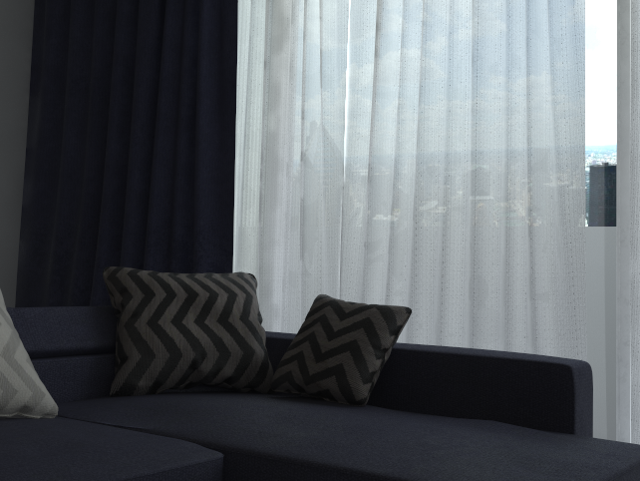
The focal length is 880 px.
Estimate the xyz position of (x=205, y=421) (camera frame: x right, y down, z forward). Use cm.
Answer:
(-32, 50, 251)

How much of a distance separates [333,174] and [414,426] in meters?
1.71

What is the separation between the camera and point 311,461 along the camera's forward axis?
2151mm

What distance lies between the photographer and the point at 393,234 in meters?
3.76

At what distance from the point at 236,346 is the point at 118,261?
178 centimetres

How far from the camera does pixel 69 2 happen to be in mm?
5072

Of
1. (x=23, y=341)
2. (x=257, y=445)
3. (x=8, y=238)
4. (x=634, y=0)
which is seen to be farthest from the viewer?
(x=8, y=238)

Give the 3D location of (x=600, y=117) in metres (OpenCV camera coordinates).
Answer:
(1.09, -0.48, 3.37)

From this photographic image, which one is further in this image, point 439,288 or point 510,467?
point 439,288

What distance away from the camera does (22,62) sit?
202 inches

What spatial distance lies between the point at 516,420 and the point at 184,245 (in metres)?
2.19

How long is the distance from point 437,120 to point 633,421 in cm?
142

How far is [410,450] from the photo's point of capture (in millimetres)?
2208

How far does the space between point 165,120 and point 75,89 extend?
0.76 m

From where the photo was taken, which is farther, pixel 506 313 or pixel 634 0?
pixel 506 313

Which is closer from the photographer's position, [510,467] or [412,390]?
[510,467]

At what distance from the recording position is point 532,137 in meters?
3.38

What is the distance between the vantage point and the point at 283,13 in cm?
421

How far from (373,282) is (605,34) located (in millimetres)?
1399

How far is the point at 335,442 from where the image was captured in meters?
2.28

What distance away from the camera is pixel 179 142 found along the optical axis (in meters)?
4.43

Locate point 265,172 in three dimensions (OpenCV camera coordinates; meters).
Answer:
(-0.26, -0.32, 4.16)

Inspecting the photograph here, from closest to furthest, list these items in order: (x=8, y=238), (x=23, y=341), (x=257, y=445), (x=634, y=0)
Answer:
(x=257, y=445), (x=23, y=341), (x=634, y=0), (x=8, y=238)
